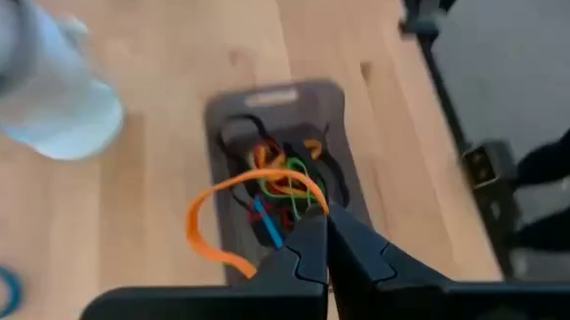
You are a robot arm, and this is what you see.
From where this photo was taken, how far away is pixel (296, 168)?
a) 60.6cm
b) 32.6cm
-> b
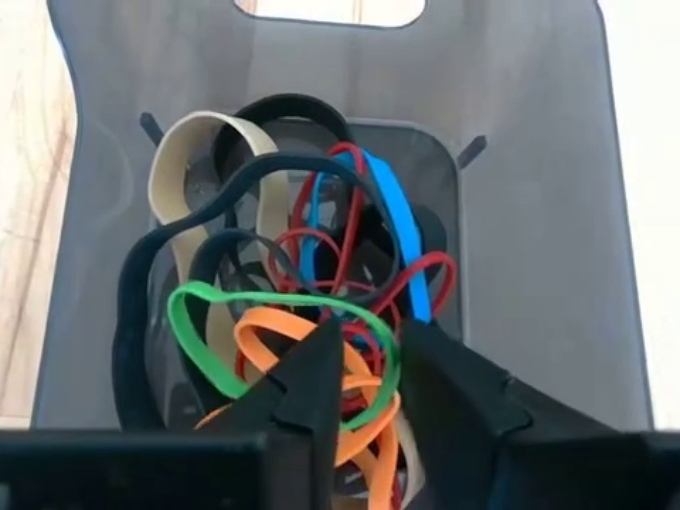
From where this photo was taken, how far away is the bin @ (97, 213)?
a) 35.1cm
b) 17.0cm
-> b
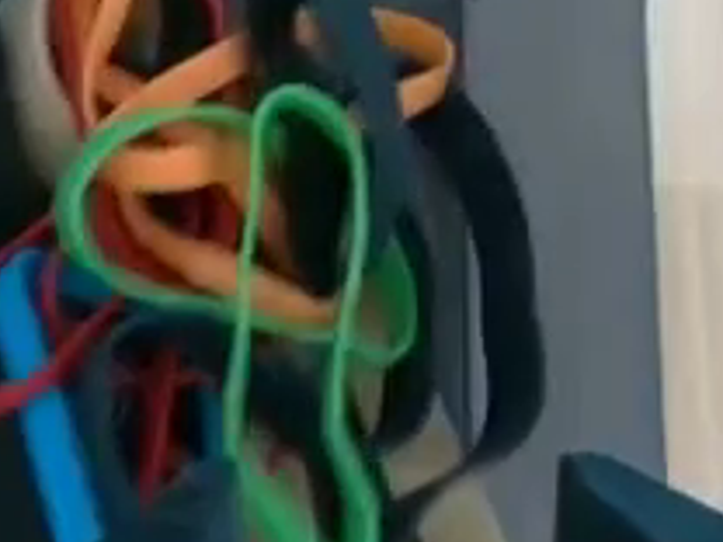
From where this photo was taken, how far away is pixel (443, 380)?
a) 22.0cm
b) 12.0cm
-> a
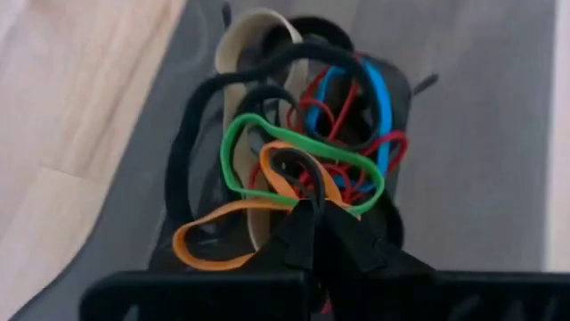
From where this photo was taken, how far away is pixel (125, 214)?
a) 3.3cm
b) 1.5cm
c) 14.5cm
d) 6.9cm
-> c
